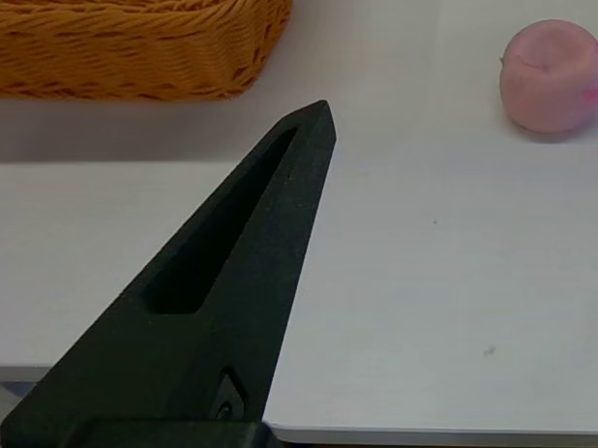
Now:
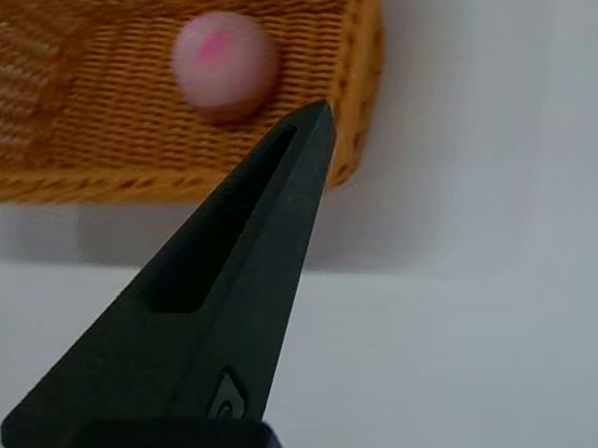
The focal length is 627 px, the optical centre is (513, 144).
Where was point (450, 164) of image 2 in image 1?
[338, 83]
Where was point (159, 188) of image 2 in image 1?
[43, 22]
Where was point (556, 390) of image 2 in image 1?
[420, 239]
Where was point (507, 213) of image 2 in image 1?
[387, 114]
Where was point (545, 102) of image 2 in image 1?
[431, 45]
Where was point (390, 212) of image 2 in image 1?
[272, 114]
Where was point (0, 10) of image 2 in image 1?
out of view
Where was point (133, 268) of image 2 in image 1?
out of view
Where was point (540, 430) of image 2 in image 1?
[399, 271]
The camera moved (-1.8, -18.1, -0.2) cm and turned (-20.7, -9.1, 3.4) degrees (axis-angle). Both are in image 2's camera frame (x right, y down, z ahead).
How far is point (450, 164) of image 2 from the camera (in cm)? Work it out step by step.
In image 1: (338, 83)
Lens distortion: small
With the camera's turn undone = (338, 83) rotated by (20.7, 9.1, -3.4) degrees = (420, -150)
Shift in y = -150 - 164 = -314 px
Pixels from centre = -150 - 144 = -294 px
Depth = (focal length * move down - pixels from centre * move ahead) / shift = (627 * (-18.1) - (-294) * (-0.2)) / (-314) = (-11348.7 - 58.8) / (-314) = -11407.5 / (-314) = 36.3 cm
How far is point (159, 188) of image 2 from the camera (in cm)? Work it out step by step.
In image 1: (43, 22)
Lens distortion: small
With the camera's turn undone = (43, 22) rotated by (20.7, 9.1, -3.4) degrees = (121, -186)
Shift in y = -186 - 188 = -374 px
Pixels from centre = -186 - 144 = -330 px
Depth = (focal length * move down - pixels from centre * move ahead) / shift = (627 * (-18.1) - (-330) * (-0.2)) / (-374) = (-11348.7 - 66) / (-374) = -11414.7 / (-374) = 30.5 cm
